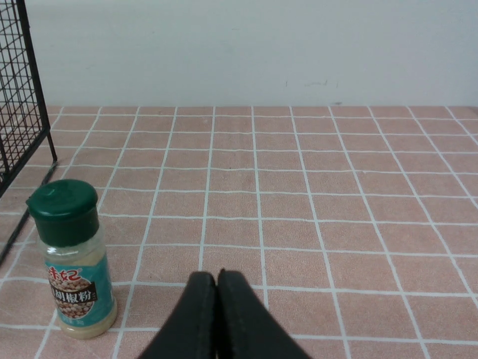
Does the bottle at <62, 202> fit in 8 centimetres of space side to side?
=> yes
